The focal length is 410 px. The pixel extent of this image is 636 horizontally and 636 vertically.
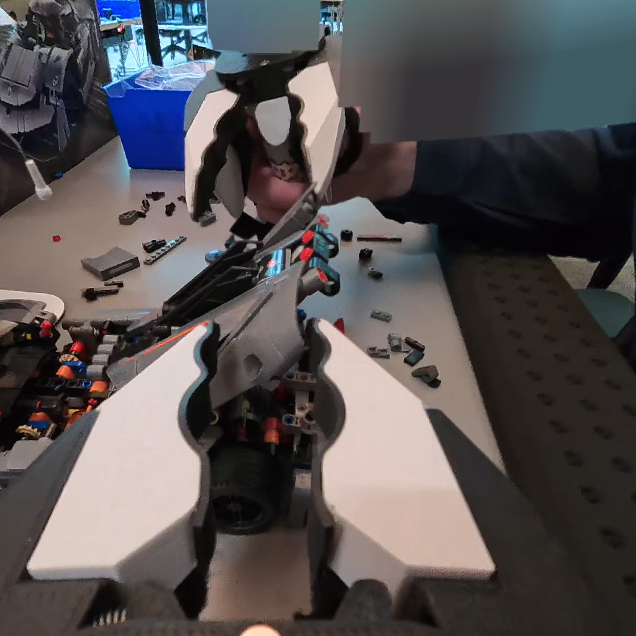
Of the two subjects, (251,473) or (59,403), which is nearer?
(251,473)

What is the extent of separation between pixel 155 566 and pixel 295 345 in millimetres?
80

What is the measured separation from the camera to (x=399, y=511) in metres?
0.069

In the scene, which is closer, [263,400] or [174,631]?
[174,631]

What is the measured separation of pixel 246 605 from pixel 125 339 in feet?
0.499

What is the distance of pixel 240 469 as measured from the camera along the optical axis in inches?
6.16

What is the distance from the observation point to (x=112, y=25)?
9.873ft

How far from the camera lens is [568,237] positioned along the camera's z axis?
0.431m

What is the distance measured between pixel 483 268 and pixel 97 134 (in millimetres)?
636

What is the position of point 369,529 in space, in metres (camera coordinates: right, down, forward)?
(0.008, 0.035, 0.065)

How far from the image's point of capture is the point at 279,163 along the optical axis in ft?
0.989

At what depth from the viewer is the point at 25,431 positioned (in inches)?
7.48

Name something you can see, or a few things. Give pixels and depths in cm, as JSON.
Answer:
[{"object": "blue bin", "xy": [144, 125], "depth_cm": 57.6}, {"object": "black perforated mat", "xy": [598, 381], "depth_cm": 28.5}]

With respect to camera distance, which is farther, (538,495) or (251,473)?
(538,495)

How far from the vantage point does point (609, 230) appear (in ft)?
1.401

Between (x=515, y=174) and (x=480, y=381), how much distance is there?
0.649ft

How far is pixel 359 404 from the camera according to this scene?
0.095m

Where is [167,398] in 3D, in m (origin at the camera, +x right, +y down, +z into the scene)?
(-0.035, 0.019, 0.091)
